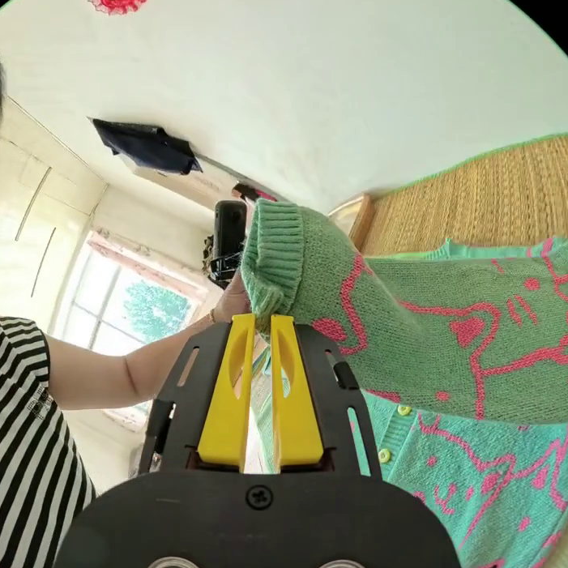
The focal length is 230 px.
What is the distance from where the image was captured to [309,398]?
7.2 cm

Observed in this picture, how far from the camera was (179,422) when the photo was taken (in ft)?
0.187

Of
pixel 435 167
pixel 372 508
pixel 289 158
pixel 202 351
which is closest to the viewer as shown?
pixel 372 508

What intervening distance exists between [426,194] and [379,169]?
0.203 meters

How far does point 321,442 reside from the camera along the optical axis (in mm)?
57

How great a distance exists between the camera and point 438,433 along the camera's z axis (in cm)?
27.0

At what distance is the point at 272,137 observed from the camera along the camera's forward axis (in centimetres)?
82.7

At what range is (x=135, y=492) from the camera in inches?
1.21

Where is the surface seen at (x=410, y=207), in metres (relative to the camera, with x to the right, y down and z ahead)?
(0.408, -0.258, 0.666)

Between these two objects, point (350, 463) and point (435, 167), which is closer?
point (350, 463)

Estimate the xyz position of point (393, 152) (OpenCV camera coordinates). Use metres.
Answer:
(0.355, -0.431, 0.637)

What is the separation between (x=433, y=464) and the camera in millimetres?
245

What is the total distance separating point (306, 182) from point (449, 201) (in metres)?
0.660

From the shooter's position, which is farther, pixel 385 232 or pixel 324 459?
pixel 385 232

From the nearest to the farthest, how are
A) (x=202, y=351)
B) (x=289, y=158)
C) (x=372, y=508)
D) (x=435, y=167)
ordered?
(x=372, y=508)
(x=202, y=351)
(x=435, y=167)
(x=289, y=158)

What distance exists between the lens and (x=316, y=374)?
8.2cm

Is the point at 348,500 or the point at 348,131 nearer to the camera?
the point at 348,500

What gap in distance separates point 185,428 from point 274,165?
3.691ft

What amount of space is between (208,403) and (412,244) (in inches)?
26.37

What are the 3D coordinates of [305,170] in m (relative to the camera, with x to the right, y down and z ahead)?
(0.099, -0.501, 0.951)

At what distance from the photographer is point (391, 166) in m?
0.694

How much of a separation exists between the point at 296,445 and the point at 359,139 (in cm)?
83.7

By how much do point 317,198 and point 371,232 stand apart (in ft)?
1.343
